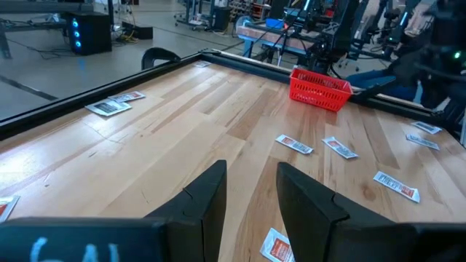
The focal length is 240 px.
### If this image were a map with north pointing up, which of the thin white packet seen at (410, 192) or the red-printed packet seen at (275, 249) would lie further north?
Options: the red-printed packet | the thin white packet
the thin white packet

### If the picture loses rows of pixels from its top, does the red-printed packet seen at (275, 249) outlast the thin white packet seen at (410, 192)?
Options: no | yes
yes

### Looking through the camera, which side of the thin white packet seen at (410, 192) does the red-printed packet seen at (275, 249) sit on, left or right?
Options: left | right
left

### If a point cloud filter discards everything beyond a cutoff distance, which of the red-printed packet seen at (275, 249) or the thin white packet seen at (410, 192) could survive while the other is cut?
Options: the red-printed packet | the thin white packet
the red-printed packet

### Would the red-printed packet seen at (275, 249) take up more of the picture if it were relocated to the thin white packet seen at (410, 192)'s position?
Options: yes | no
no

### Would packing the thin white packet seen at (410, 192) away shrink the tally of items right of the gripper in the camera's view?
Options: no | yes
yes

